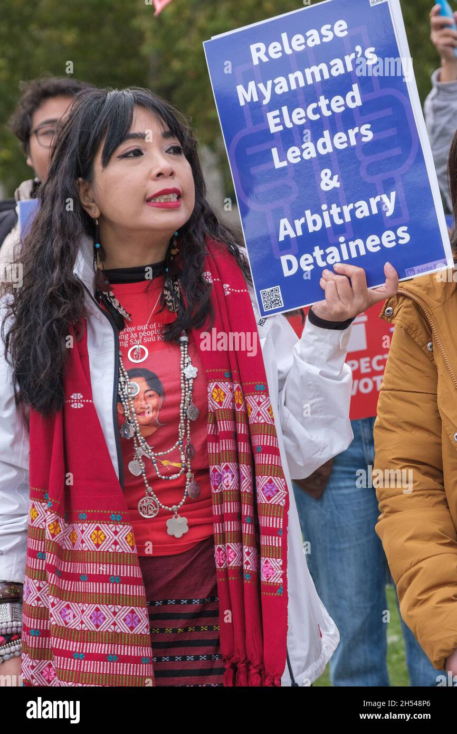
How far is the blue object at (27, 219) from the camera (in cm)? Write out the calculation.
Endpoints: (20, 200), (23, 240)
Real span: about 15.2 cm
Span in the image = sqrt((23 - 20)^2 + (240 - 200)^2) = 40 px
Focal length: about 970 px
Distance = focal length * real span / span in the image = 970 * 15.2 / 40 = 368.6 cm
